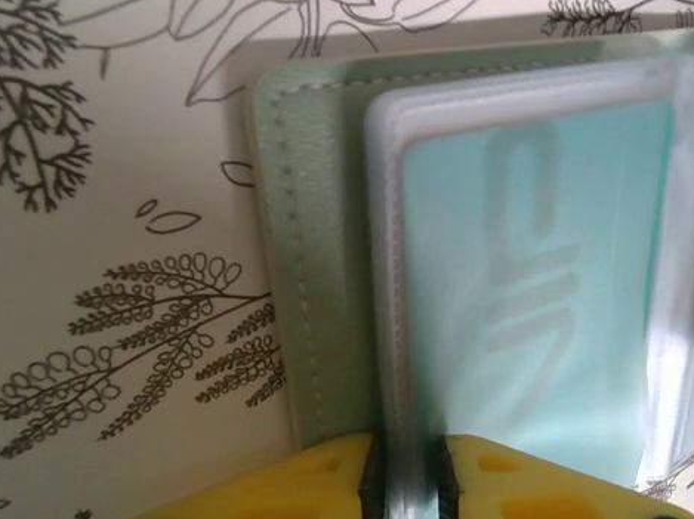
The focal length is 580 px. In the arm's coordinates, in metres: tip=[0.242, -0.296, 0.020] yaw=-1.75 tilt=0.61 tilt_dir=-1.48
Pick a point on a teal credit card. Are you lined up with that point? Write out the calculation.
Teal credit card: pixel (542, 294)
Going straight down, the gripper lands at: (409, 459)
Error right in the picture ≈ 0.027 m
Error up in the picture ≈ 0.023 m
Picture right, in the arm's axes = (cos(yaw), sin(yaw)) = (cos(-1.75), sin(-1.75)) = (-0.178, -0.984)
Picture up, in the arm's axes = (-sin(yaw), cos(yaw)) = (0.984, -0.178)
Move = error right · picture right + error up · picture up = 0.027 · (-0.178, -0.984) + 0.023 · (0.984, -0.178) = (0.018, -0.031) m
Target = tip + move = (0.242, -0.296) + (0.018, -0.031) = (0.260, -0.327) m
Length of the move = √(0.018² + (-0.031)²) = 0.036 m
Lined up (within 0.02 m)? 0.036 ≥ 0.02, so no
